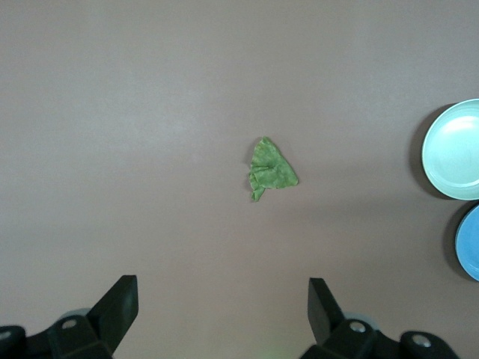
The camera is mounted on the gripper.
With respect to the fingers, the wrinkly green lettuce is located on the right.
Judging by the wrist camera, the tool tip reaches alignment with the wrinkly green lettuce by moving up.
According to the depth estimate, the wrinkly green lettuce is 23.1 in from the camera.
